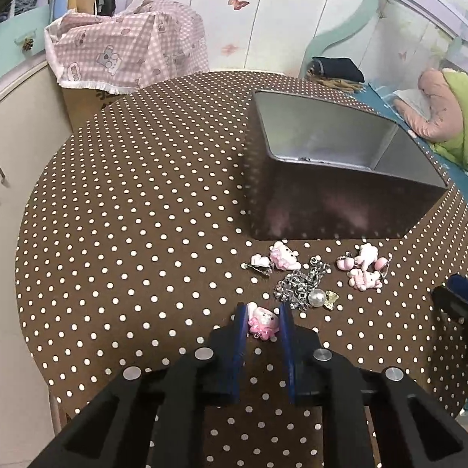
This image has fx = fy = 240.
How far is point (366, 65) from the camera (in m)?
1.22
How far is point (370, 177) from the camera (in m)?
0.12
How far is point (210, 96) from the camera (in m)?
0.27
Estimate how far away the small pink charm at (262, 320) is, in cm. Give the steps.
Actual size ≈ 1.9 cm
Edge pixels: (262, 307), (262, 340)
Apparent size = 340 − 307 = 33 px
Depth = focal length × actual size ÷ apparent size = 240 × 1.9 ÷ 33 = 13.8 cm
